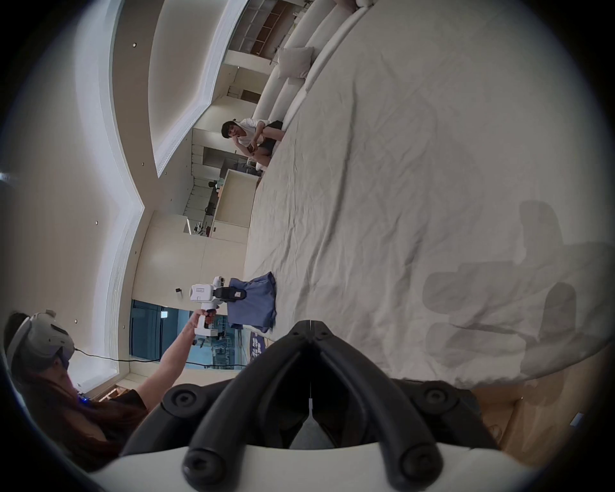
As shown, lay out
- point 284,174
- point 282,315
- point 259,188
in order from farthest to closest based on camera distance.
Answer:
1. point 259,188
2. point 284,174
3. point 282,315

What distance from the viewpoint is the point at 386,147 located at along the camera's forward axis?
0.236 m

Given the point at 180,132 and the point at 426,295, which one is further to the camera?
the point at 180,132

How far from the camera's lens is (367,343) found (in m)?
0.217

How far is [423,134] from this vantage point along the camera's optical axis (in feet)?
0.576

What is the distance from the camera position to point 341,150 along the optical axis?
350 millimetres

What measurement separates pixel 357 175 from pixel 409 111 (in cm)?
14.3

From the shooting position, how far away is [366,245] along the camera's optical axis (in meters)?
0.257

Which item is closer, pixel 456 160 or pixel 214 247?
pixel 456 160

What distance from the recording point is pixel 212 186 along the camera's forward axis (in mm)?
5319

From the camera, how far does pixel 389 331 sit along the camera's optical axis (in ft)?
0.632

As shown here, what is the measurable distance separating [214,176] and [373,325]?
676.7 centimetres

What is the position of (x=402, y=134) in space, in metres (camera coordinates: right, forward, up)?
(0.137, 0.209, 0.161)

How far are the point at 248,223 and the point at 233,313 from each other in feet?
12.556

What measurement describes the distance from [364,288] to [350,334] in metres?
0.075

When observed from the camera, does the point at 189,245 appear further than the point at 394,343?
Yes

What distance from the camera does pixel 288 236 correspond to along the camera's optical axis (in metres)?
0.545

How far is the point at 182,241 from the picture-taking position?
10.216ft

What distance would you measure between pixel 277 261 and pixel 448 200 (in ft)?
1.709

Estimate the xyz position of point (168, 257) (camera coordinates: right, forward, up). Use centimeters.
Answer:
(-267.8, 287.3, -21.4)

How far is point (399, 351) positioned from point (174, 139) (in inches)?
204.37

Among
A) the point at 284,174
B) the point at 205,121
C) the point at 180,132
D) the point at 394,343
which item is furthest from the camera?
the point at 205,121

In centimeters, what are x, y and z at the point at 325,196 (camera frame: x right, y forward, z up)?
(3.9, 38.3, 10.7)
